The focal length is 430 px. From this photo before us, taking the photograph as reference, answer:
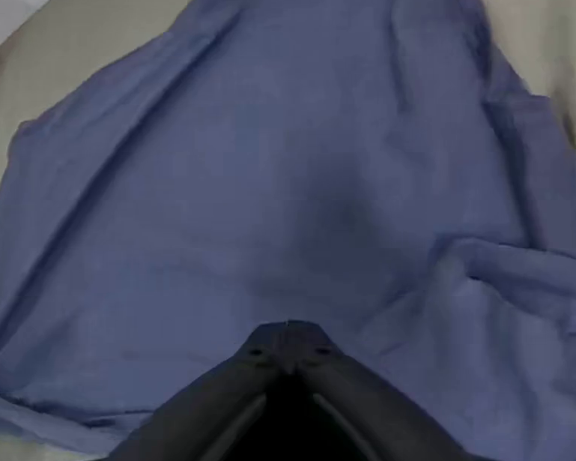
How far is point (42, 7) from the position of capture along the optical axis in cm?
99.9

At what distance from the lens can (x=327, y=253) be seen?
0.264 m

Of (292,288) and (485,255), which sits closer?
(485,255)

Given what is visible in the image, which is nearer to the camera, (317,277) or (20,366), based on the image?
(317,277)

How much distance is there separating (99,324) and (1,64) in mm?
1021

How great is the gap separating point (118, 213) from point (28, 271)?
0.136 metres

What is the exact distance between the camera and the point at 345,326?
0.240 meters

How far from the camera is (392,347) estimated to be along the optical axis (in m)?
0.222

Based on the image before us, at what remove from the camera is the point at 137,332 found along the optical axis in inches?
12.29

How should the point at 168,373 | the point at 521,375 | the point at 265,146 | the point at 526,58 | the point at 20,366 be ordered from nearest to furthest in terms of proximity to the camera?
1. the point at 521,375
2. the point at 526,58
3. the point at 168,373
4. the point at 265,146
5. the point at 20,366

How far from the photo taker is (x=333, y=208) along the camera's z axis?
27.4 centimetres

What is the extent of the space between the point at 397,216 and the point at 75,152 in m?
0.396

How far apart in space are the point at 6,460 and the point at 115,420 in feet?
0.616

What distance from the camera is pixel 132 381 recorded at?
296mm

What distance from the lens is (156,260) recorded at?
1.090 ft

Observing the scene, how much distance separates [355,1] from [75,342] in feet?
1.293

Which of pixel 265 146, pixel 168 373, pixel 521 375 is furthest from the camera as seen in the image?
pixel 265 146

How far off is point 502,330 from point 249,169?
0.695 ft

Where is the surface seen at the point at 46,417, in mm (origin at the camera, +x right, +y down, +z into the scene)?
(-204, 171, 313)

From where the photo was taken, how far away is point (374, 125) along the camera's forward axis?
0.283 metres

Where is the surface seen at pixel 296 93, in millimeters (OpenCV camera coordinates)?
(7, -110, 331)

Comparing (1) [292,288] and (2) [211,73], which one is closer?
(1) [292,288]

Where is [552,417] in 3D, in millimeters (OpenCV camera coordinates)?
(126, 96, 171)
